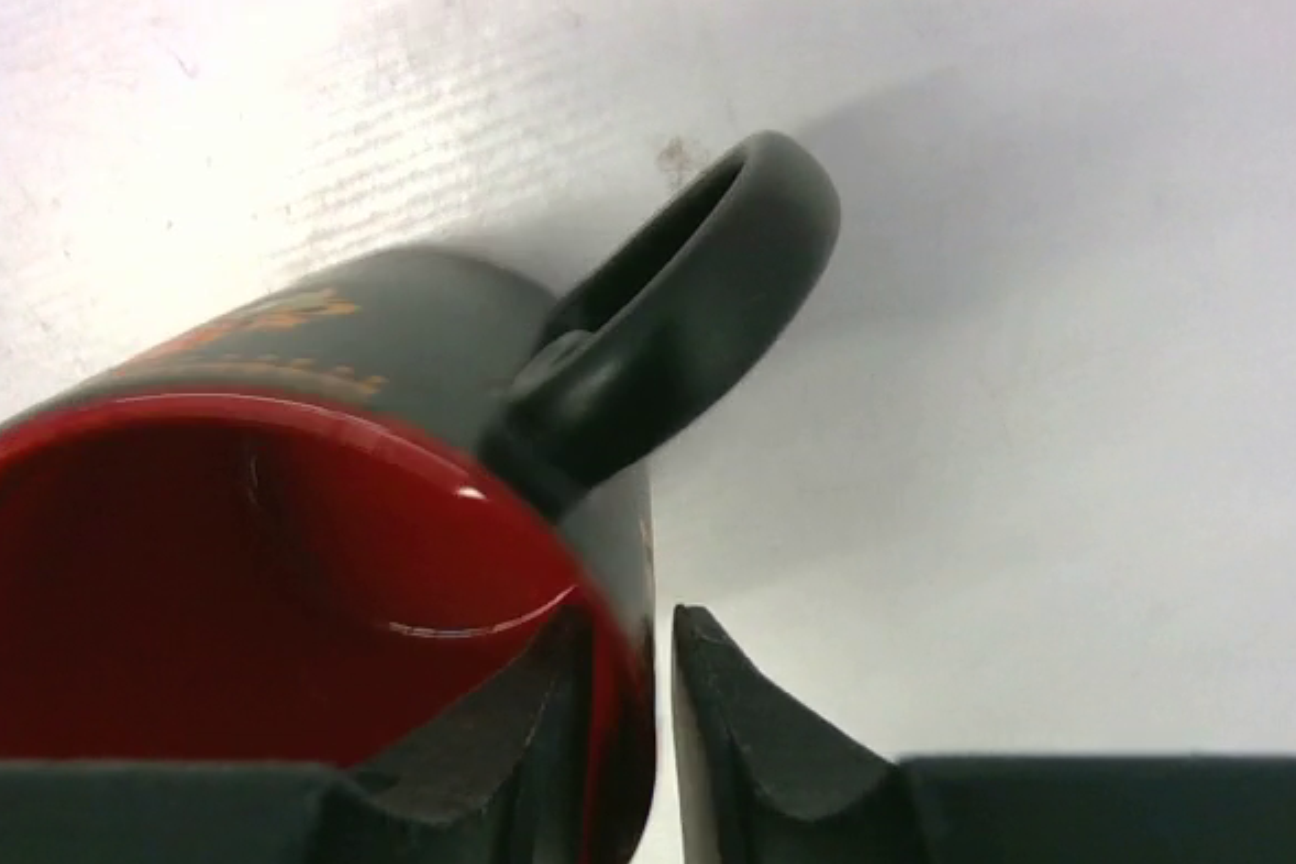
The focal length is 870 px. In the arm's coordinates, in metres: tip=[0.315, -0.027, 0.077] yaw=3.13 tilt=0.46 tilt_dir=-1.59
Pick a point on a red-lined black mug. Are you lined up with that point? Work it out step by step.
Red-lined black mug: at (273, 537)
Going straight down, the gripper lands at: (631, 622)
Error right in the image ≈ -0.086 m
Error up in the image ≈ -0.011 m (measured parallel to the ground, though from here the point appears above the landing spot)
Image right, in the arm's axes = (cos(yaw), sin(yaw)) = (cos(3.13), sin(3.13)) = (-1.000, 0.012)
Image up, in the arm's axes = (-sin(yaw), cos(yaw)) = (-0.012, -1.000)
Move = error right × image right + error up × image up = -0.086 × (-1.000, 0.012) + (-0.011) × (-0.012, -1.000) = (0.086, 0.010) m
New position = tip + move = (0.315, -0.027) + (0.086, 0.010) = (0.401, -0.017) m
Distance to move = √(0.086² + 0.010²) = 0.087 m
Lined up (within 0.02 m)? 0.087 ≥ 0.02, so no
